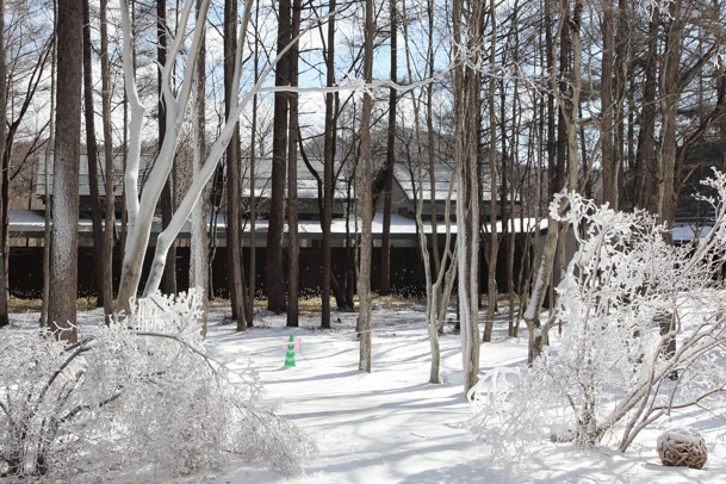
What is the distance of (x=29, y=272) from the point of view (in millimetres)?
19461

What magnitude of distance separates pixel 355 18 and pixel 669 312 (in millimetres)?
7357

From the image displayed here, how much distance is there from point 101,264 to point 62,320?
650 cm

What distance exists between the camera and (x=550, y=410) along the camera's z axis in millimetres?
5762

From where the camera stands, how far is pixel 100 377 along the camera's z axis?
4574 millimetres

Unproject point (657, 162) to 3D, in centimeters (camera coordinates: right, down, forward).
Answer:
(447, -123, 1215)

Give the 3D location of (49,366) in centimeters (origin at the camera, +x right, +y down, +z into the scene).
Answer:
(-195, 78, 457)

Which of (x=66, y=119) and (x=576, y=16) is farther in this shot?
(x=576, y=16)

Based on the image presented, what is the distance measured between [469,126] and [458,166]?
1.51ft

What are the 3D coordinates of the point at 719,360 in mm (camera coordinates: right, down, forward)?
(2625, 871, 6031)

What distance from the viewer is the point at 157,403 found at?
4680mm

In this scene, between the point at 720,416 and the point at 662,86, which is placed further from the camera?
the point at 662,86

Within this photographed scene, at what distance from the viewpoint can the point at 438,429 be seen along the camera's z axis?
651 centimetres

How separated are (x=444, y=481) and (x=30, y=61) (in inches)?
497

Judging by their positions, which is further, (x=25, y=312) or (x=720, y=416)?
(x=25, y=312)

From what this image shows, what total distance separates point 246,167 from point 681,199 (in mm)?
14300

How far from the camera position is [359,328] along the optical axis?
10.2 meters

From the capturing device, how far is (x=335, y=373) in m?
9.62

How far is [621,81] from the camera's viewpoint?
10.8 m

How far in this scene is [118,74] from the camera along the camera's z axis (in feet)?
45.2

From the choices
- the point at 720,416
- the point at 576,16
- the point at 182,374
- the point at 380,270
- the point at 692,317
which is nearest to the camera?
the point at 182,374

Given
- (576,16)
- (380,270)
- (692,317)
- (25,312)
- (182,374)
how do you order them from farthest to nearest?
(380,270), (25,312), (576,16), (692,317), (182,374)

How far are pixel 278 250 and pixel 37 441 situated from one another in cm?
1046
